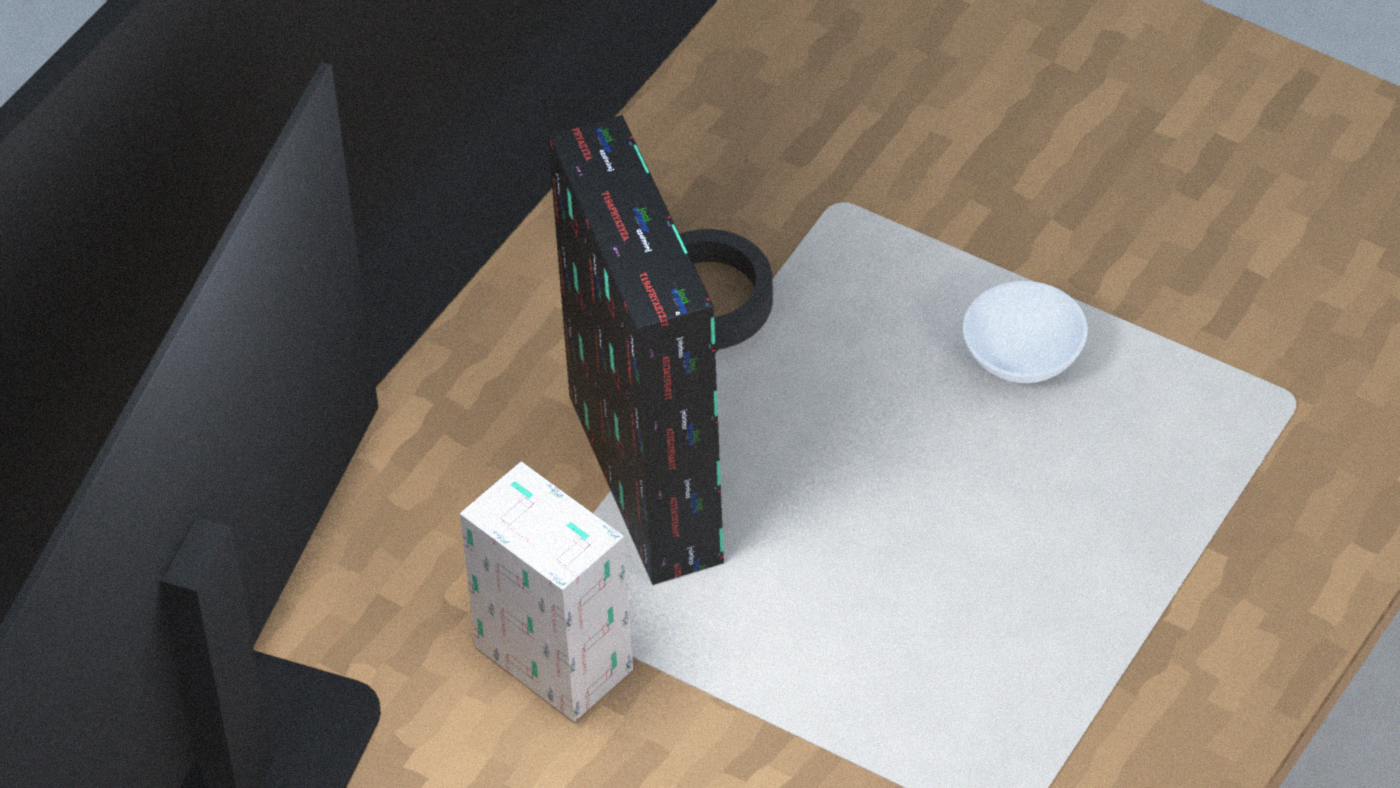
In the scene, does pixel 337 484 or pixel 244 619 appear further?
pixel 337 484

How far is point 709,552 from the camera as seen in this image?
10.366ft

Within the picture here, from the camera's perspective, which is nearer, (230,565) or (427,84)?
(230,565)

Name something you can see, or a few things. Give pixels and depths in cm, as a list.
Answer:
- box [638, 348]: 295.5 cm

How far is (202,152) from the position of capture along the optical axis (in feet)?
10.089

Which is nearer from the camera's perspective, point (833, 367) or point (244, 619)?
point (244, 619)

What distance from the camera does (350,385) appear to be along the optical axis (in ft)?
10.187

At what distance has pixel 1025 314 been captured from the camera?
3.303 metres

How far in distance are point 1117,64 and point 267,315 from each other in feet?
2.859

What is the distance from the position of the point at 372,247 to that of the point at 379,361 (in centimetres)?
12.9

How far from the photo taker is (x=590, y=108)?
3603 millimetres

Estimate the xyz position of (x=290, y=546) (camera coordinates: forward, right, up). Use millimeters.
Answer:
(3069, -287, -107)

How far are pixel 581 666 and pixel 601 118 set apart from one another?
2.337 ft

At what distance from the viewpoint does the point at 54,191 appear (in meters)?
2.925

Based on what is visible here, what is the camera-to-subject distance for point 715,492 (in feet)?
10.196

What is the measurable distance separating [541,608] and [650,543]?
0.464 ft

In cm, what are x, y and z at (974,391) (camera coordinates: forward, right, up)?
(327.1, 20.5, 0.2)

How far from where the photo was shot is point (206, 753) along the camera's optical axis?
2984 millimetres
